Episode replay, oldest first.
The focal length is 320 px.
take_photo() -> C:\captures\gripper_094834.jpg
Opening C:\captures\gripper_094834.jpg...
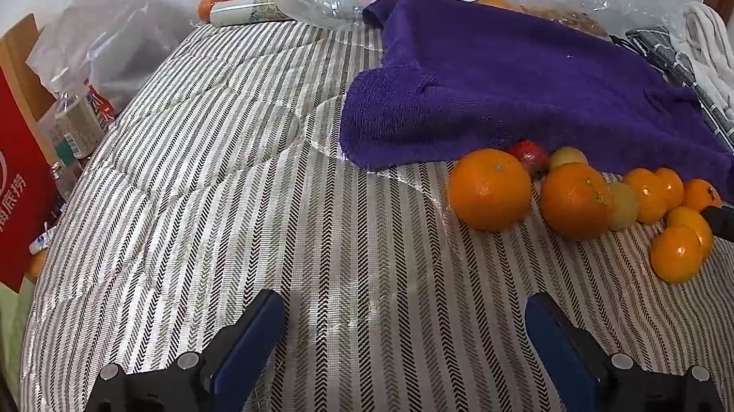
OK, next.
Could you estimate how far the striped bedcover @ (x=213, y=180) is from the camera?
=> 5.8 in
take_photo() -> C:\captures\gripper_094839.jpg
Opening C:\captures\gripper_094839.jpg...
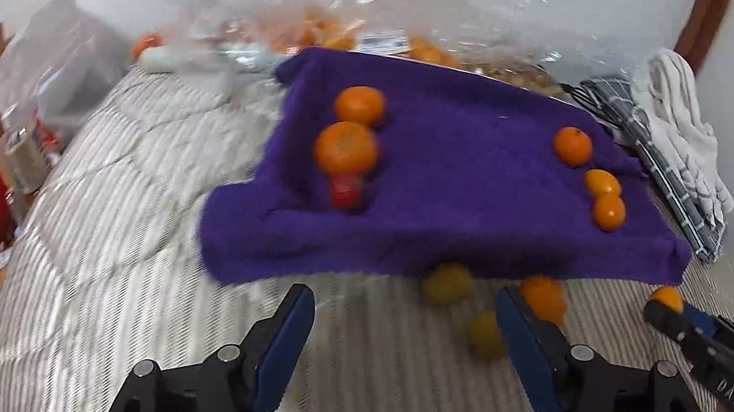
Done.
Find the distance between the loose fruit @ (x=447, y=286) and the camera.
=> 6.3 in
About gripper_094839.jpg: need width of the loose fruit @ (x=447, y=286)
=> 1.1 in
